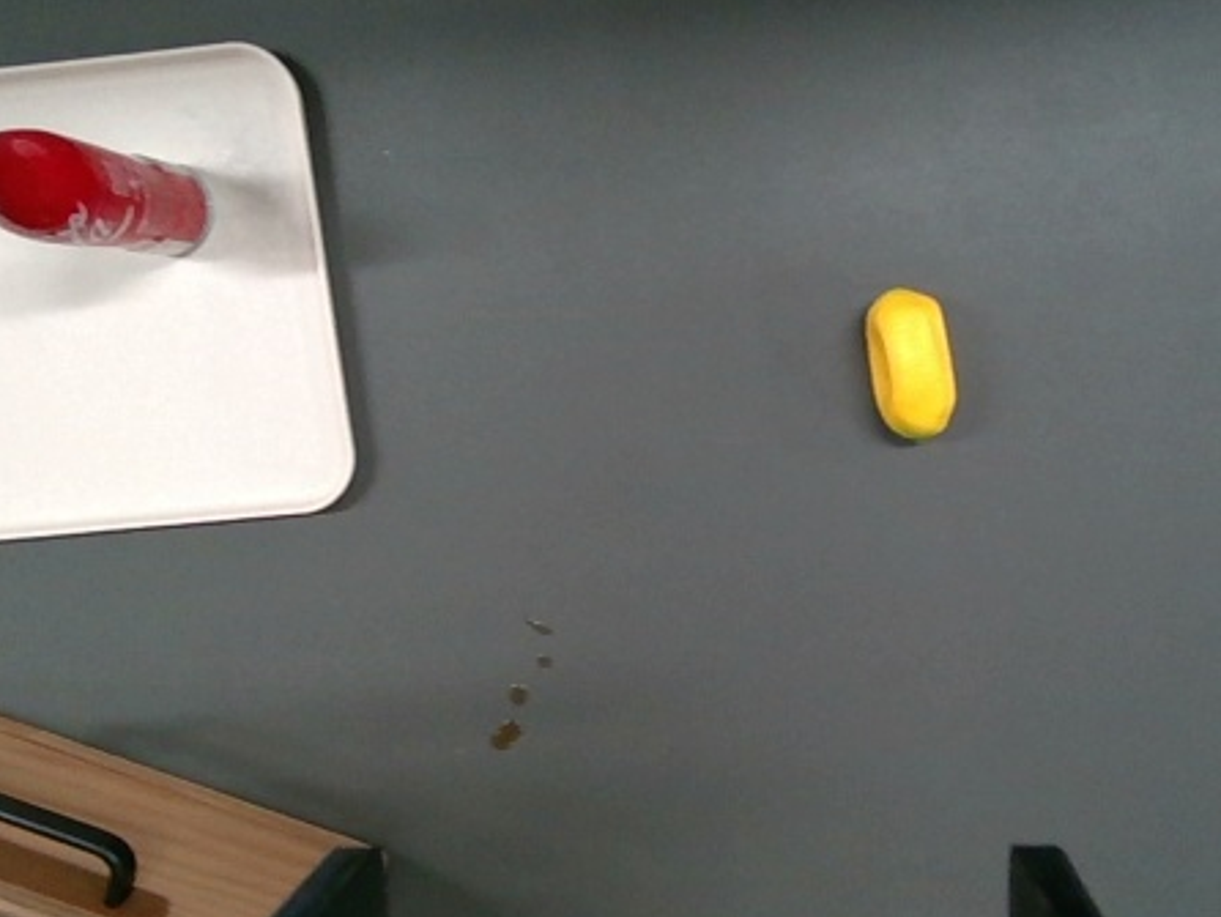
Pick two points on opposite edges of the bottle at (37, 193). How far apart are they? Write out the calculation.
Actual size ≈ 5.0 cm
Edge pixels: (26, 237), (54, 134)
Size in the image = sqrt((54 - 26)^2 + (237 - 134)^2) = 107 px
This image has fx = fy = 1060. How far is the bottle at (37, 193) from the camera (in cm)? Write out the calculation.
Distance from the camera = focal length * actual size / size in the image = 1060 * 5.0 / 107 = 49.5 cm
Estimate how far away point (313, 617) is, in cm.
64.1
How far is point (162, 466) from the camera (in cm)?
62.7
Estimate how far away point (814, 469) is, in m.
0.619
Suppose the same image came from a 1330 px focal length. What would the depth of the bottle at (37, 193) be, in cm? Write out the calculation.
Distance from the camera = focal length * actual size / size in the image = 1330 * 5.0 / 107 = 62.1 cm
